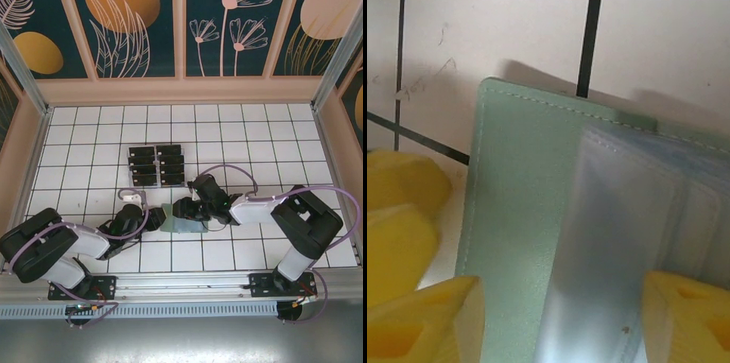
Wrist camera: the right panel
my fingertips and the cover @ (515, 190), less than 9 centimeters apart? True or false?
True
